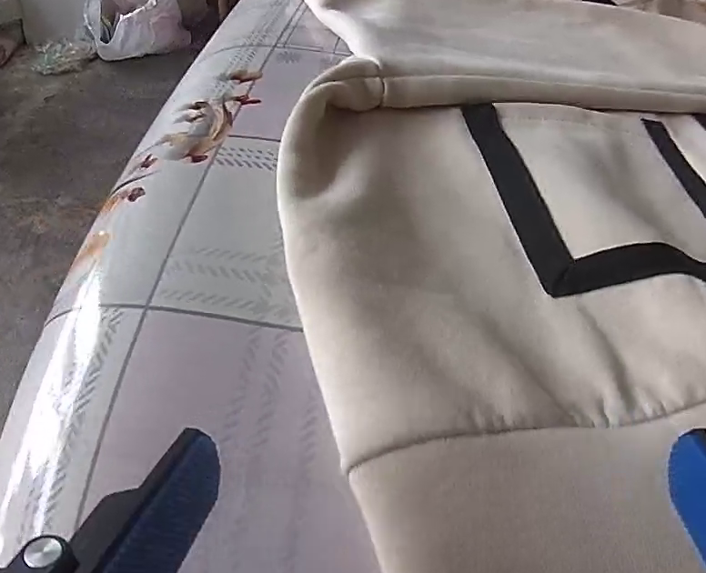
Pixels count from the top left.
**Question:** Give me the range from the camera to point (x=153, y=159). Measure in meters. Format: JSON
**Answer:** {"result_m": 0.229}

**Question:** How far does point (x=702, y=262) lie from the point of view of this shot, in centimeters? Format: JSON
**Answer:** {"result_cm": 19.0}

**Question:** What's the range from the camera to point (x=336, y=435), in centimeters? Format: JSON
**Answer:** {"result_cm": 14.6}

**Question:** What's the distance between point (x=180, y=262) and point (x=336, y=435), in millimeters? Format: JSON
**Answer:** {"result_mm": 80}

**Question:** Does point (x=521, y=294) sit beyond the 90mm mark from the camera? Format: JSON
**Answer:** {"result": true}

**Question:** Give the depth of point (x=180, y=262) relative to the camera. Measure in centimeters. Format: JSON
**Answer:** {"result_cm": 18.3}

